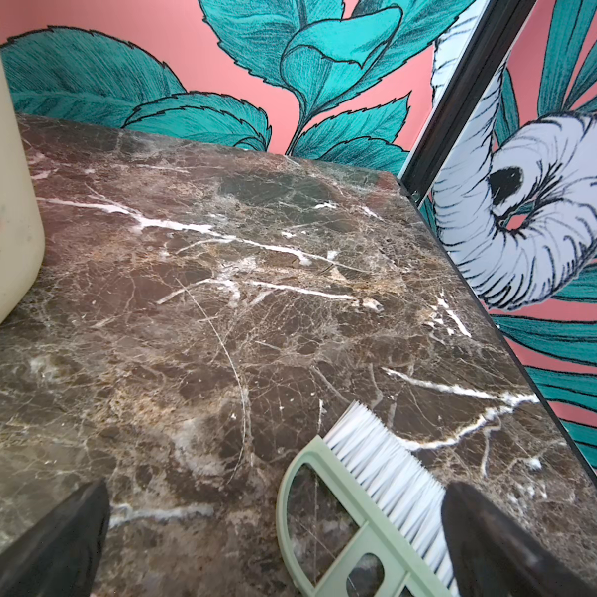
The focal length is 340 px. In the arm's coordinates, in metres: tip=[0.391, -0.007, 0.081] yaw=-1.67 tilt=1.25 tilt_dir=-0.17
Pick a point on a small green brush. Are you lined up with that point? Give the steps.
Small green brush: pixel (377, 479)
Spot straight below the gripper: (237, 556)
Gap right in the image: about 0.069 m
Gap up in the image: about 0.031 m
Image right, in the arm's axes = (cos(yaw), sin(yaw)) = (cos(-1.67), sin(-1.67)) = (-0.099, -0.995)
Image up, in the arm's axes = (-sin(yaw), cos(yaw)) = (0.995, -0.099)
Move = gap right * image right + gap up * image up = 0.069 * (-0.099, -0.995) + 0.031 * (0.995, -0.099) = (0.024, -0.072) m
Goal = tip + move = (0.391, -0.007) + (0.024, -0.072) = (0.415, -0.079) m
Length of the move = sqrt(0.024^2 + (-0.072)^2) = 0.076 m
Lined up (within 0.02 m)? 0.076 >= 0.02, so no
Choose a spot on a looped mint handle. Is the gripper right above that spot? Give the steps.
Looped mint handle: pixel (377, 540)
Spot straight below the gripper: (237, 556)
Gap right in the image: about 0.066 m
Gap up in the image: about 0.008 m
Image right, in the arm's axes = (cos(yaw), sin(yaw)) = (cos(-1.67), sin(-1.67)) = (-0.099, -0.995)
Image up, in the arm's axes = (-sin(yaw), cos(yaw)) = (0.995, -0.099)
Move = gap right * image right + gap up * image up = 0.066 * (-0.099, -0.995) + 0.008 * (0.995, -0.099) = (0.001, -0.066) m
Goal = tip + move = (0.391, -0.007) + (0.001, -0.066) = (0.392, -0.073) m
Length of the move = sqrt(0.001^2 + (-0.066)^2) = 0.066 m
Lined up (within 0.02 m)? 0.066 >= 0.02, so no
